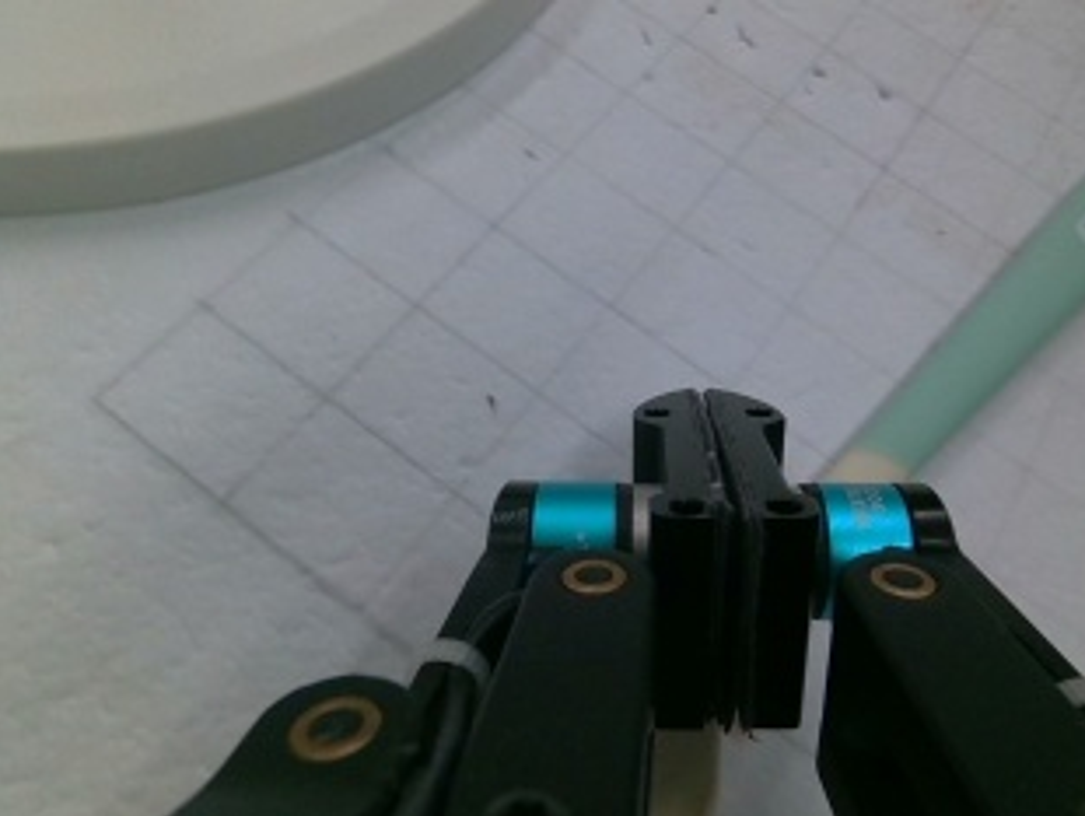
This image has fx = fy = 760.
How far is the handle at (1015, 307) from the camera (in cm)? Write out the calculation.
Real size ≈ 1.5 cm
Edge pixels: (987, 280), (1048, 338)
Size in the image = √((1048 − 987)² + (338 − 280)²) = 84 px
Distance = focal length × real size ÷ size in the image = 760 × 1.5 ÷ 84 = 13.6 cm
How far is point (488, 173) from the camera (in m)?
0.130
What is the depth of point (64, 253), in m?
0.112
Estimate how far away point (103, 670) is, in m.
0.093
